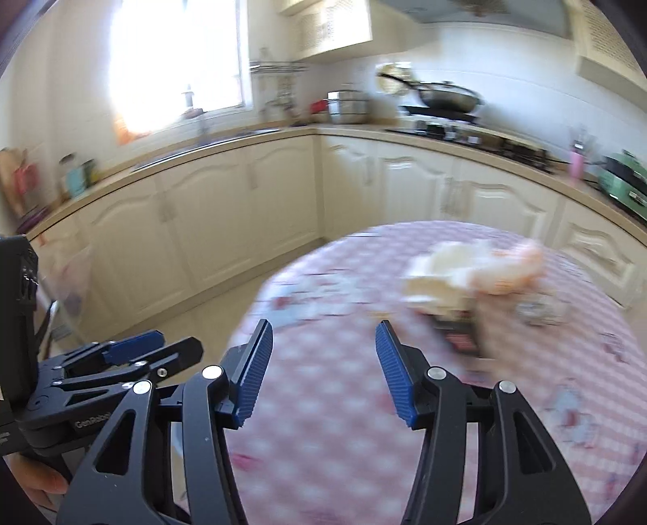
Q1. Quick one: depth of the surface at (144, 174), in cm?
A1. Roughly 80.1 cm from the viewpoint.

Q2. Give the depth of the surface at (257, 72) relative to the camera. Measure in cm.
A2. Roughly 133.6 cm from the viewpoint.

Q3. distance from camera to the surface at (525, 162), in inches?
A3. Its depth is about 23.8 in.

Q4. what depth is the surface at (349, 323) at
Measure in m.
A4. Estimated at 0.237 m.

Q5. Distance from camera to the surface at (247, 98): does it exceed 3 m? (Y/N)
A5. N

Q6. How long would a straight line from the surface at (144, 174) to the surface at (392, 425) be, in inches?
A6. They're about 44.9 in apart.

